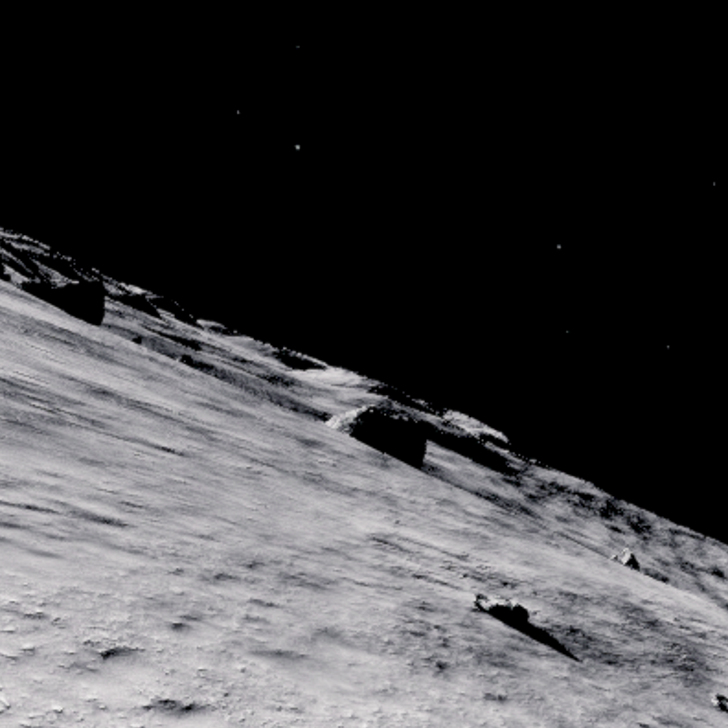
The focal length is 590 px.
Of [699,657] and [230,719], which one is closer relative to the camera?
[230,719]

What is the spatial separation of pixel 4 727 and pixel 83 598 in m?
2.95

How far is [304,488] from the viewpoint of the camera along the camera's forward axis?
974 inches

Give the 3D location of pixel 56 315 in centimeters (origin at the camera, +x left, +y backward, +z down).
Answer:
(3124, -6320, -460)

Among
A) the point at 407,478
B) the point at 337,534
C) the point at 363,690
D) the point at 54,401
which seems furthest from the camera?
the point at 407,478

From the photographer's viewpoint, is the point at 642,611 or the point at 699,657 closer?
the point at 699,657

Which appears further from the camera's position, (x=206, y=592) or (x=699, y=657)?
(x=699, y=657)

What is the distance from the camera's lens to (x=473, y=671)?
10.3 meters

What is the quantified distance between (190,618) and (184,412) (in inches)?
1056

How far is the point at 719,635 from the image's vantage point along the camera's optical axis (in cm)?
2922

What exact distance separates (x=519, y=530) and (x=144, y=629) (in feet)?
132

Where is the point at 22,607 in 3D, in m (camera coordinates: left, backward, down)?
(3.64, -6.54, 2.67)

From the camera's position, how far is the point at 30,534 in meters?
8.90

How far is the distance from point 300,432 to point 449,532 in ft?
77.3

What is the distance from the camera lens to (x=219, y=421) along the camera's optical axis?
36.2 m

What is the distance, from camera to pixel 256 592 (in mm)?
10117

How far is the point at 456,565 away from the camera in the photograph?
70.3 feet

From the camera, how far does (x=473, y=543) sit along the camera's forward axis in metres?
29.0

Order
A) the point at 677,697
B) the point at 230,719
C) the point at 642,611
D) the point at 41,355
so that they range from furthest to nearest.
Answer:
the point at 41,355
the point at 642,611
the point at 677,697
the point at 230,719

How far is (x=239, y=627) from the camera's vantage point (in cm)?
827

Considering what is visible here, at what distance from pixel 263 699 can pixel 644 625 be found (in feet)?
77.7

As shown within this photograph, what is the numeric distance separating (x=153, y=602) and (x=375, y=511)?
61.8ft

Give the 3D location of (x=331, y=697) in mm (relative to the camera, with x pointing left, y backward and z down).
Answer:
(366, -7085, 4120)
